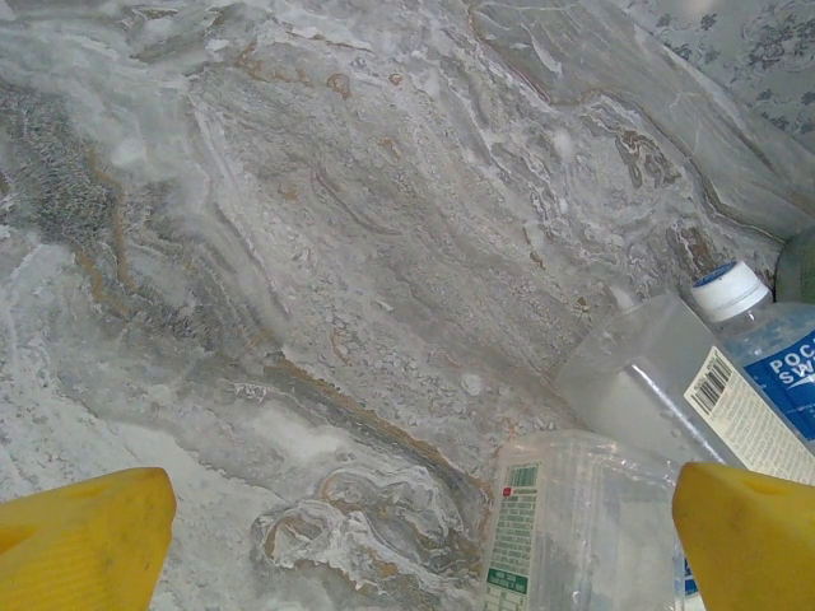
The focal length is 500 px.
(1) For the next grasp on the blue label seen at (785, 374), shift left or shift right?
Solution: right
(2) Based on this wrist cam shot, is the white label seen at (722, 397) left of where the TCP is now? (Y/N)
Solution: N
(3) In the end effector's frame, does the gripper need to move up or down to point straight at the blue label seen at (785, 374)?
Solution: down
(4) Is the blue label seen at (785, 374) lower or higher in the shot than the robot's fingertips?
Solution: higher
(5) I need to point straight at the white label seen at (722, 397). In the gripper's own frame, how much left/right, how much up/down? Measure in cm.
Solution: 12.3 centimeters to the right, 4.9 centimeters down
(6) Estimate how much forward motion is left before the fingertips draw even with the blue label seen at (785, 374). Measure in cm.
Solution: 13.4 centimeters
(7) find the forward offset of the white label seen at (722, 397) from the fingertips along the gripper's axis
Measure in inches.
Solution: 3.9 inches
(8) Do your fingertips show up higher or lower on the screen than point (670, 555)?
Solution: higher
